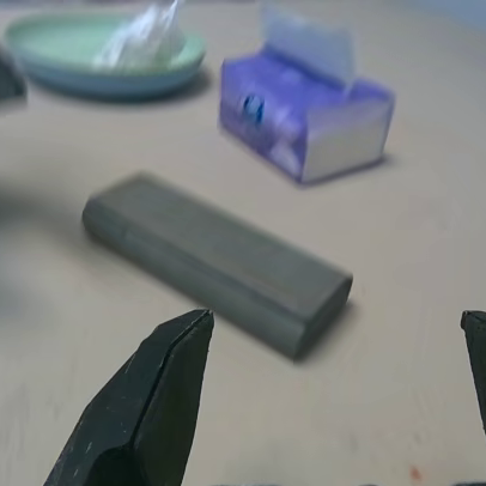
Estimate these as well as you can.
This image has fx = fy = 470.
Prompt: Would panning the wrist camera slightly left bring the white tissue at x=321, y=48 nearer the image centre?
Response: No.

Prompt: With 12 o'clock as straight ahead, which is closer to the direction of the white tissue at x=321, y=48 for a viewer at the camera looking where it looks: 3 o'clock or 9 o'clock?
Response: 3 o'clock.

